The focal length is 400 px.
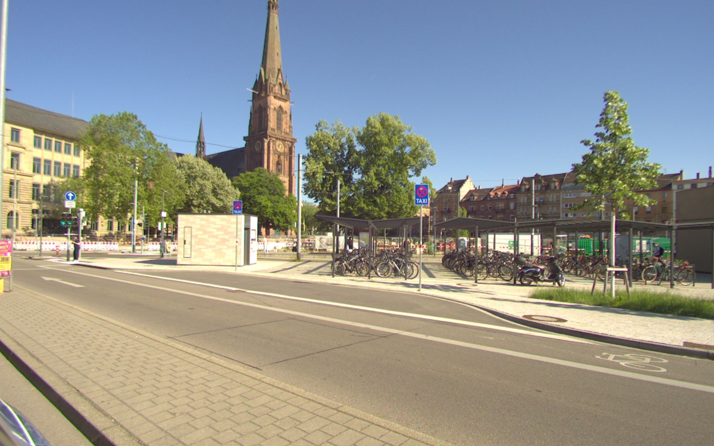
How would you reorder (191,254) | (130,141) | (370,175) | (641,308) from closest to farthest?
1. (641,308)
2. (191,254)
3. (370,175)
4. (130,141)

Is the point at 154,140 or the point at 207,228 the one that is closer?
the point at 207,228

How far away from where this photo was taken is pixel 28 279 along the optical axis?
14491 mm

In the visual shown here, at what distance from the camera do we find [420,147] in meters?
60.6

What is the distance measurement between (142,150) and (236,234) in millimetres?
48931

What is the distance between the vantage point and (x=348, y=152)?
2597 inches

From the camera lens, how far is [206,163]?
7326 cm

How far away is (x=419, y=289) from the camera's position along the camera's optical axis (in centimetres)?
1319

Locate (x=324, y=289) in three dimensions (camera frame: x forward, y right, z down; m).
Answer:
(12.65, -1.03, 2.04)

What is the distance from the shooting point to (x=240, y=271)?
19.7 m

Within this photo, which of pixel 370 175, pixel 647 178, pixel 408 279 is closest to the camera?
pixel 647 178

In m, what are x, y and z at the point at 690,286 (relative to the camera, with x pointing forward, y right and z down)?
(16.35, 13.10, 2.44)

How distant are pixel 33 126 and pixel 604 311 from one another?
8417 centimetres

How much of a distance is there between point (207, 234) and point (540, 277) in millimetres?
16533

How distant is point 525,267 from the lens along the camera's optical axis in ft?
51.0

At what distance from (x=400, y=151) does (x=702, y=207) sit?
41402 mm

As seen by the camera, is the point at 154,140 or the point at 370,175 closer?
the point at 370,175

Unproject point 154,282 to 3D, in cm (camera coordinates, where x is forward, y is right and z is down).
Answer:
(1437, -735, 210)

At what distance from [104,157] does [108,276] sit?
167 feet

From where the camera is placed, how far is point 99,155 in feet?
198

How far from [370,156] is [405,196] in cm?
931

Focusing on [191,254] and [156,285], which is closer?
[156,285]

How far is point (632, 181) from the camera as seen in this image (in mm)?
11195
